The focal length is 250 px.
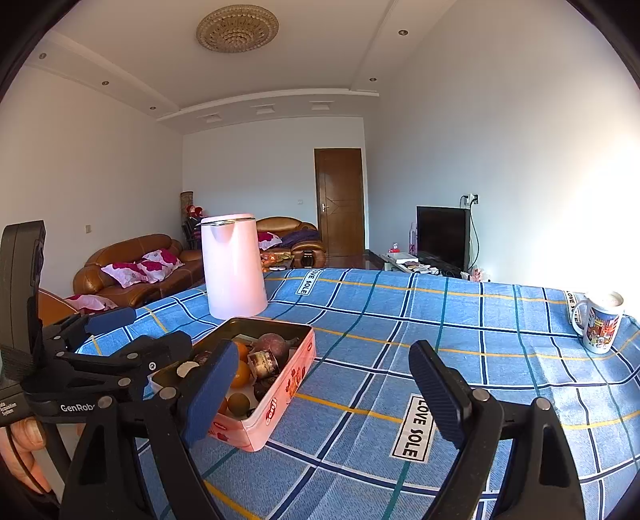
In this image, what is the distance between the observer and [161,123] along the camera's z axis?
10.282 ft

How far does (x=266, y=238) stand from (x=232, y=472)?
3624 millimetres

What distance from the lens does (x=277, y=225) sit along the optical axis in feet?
13.008

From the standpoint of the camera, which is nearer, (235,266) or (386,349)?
(386,349)

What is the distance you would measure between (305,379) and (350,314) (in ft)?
0.652

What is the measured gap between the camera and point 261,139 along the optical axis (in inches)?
160.50

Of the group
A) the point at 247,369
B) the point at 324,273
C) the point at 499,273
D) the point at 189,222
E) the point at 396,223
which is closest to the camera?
the point at 247,369

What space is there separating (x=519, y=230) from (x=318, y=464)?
154.1 cm

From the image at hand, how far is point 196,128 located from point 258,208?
82.13 inches

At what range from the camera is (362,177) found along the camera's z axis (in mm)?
4451

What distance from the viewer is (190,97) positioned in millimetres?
2728

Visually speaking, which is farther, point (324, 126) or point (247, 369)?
point (324, 126)

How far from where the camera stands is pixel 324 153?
4291mm

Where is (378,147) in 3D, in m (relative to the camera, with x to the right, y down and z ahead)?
(0.916, -1.801, 3.573)

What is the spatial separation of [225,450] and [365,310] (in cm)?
36.1

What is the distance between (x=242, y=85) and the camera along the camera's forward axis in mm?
2766

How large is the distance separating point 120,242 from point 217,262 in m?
2.724

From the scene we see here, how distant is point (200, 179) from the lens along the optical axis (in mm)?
4093

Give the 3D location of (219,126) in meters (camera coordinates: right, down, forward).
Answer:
(-1.903, -2.582, 3.929)

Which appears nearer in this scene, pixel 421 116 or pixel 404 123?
pixel 421 116

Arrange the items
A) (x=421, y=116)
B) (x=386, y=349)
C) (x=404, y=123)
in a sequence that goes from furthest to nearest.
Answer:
1. (x=404, y=123)
2. (x=421, y=116)
3. (x=386, y=349)

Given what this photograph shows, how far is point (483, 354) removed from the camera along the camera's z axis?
0.957 ft

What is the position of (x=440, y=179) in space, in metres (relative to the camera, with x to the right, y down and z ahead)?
(1.086, -0.749, 1.963)
